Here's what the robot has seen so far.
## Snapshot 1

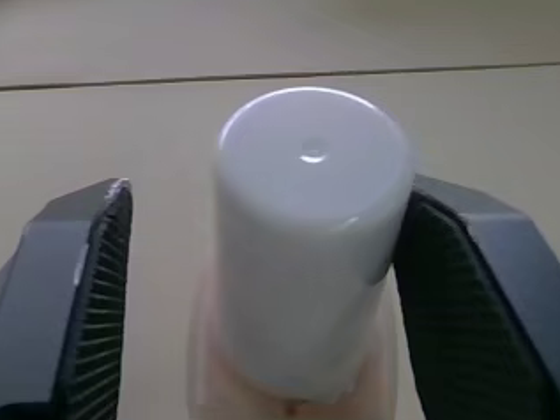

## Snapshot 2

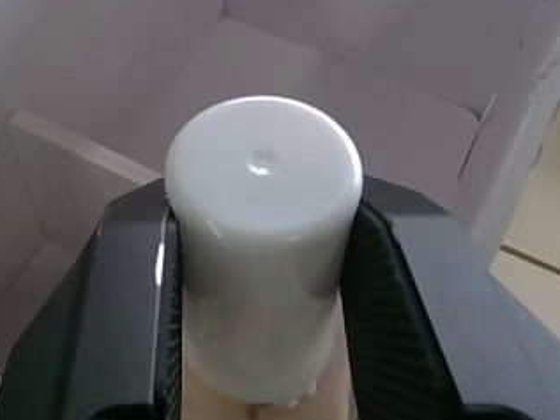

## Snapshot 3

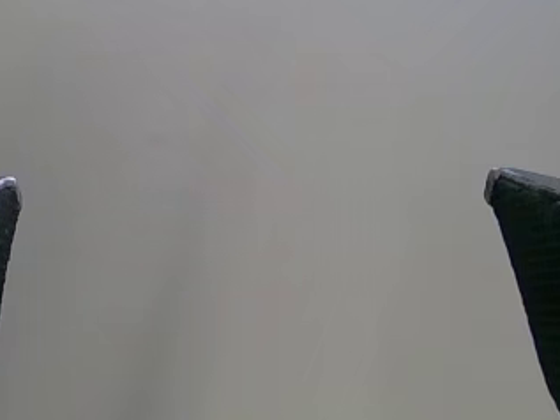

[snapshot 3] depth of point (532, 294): 0.10 meters
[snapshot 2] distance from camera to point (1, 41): 0.15 meters
